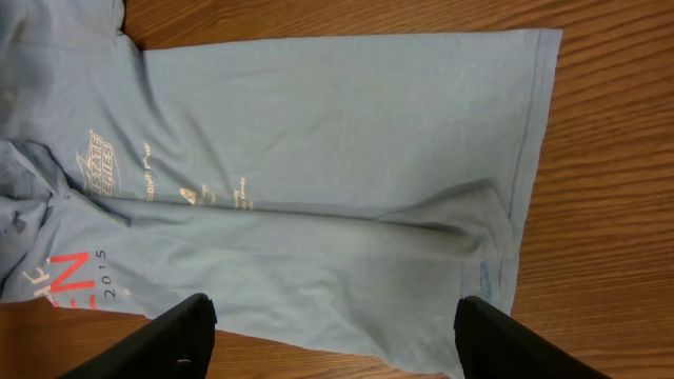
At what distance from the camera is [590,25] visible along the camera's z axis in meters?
0.26

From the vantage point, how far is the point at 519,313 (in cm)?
29.4

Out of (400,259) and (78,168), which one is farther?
(78,168)

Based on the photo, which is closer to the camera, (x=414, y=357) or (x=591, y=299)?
(x=591, y=299)

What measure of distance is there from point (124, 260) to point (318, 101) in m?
0.29

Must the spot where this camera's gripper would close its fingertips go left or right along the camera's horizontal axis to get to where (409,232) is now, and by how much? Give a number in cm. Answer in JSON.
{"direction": "right", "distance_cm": 6.8}

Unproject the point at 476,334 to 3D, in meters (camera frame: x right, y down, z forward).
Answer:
(0.034, 0.035, 0.082)

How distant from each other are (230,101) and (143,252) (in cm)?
19.9

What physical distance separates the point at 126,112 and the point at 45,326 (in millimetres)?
307

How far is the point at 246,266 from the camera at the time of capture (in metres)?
0.35

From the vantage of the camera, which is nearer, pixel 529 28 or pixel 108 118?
pixel 529 28

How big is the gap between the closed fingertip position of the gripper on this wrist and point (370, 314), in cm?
25.1

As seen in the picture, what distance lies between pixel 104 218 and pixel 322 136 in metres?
0.27

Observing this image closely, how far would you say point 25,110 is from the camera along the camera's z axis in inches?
16.05

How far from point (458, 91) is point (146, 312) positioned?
409 millimetres

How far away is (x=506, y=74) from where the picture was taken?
27.7 cm

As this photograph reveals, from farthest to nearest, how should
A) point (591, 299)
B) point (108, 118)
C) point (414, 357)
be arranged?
point (108, 118)
point (414, 357)
point (591, 299)

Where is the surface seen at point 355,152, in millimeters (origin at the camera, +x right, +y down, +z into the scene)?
(20, -33, 314)

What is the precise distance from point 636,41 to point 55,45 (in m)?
0.56

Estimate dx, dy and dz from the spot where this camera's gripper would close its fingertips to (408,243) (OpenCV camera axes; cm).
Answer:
(6.8, 1.6, 21.6)

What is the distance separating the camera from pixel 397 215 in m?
0.31

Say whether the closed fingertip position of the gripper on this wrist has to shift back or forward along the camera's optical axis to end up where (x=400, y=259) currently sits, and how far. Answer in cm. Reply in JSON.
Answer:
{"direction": "forward", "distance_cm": 21.9}

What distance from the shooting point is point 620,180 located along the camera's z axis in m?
0.26

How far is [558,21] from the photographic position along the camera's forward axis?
0.26 m

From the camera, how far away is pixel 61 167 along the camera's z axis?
1.334 ft

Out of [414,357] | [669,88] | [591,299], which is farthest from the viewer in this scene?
[414,357]

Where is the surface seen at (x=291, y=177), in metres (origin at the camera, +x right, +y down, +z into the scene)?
(-0.041, -0.010, 0.333)
